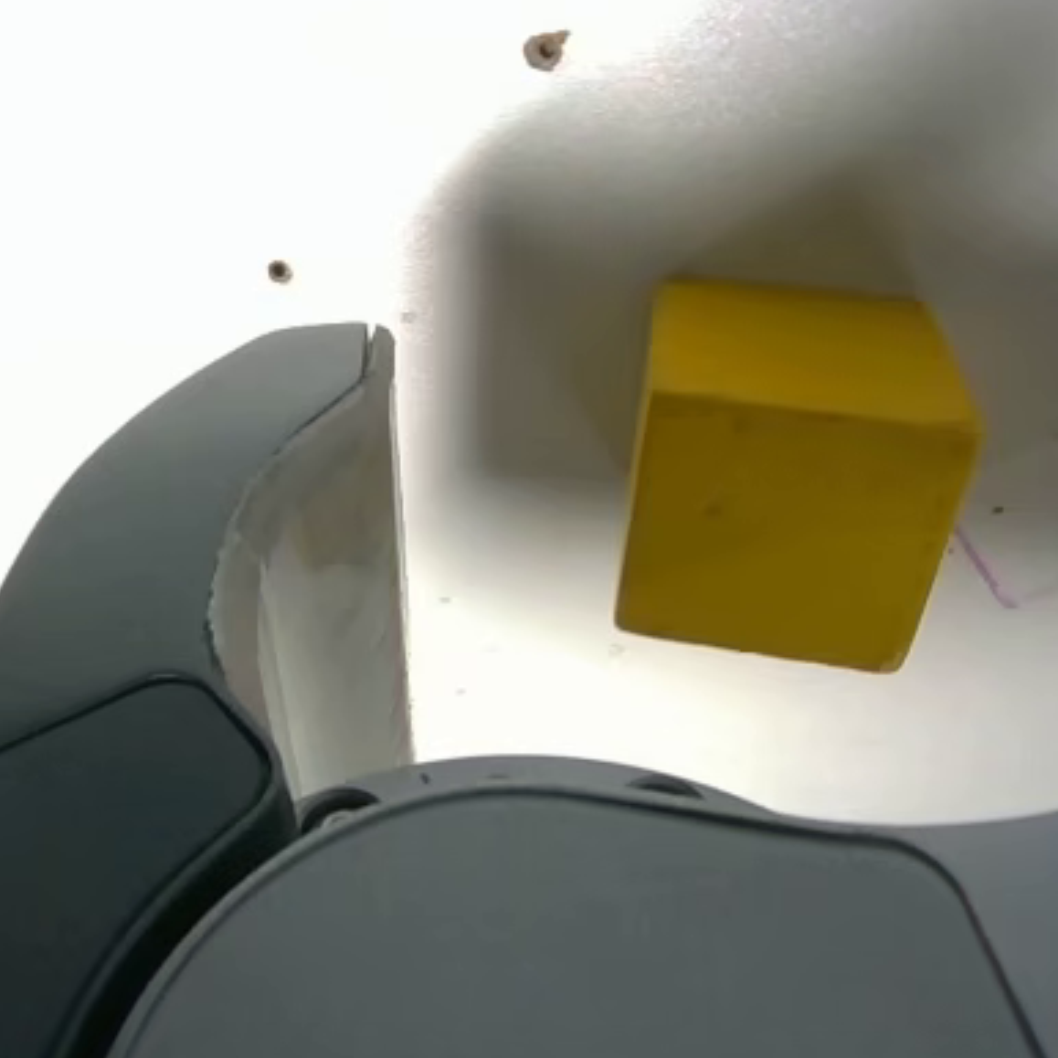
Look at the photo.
Before the grasp: does the yellow cube at (793, 475) fit within a 22 mm grip aperture?
=> no
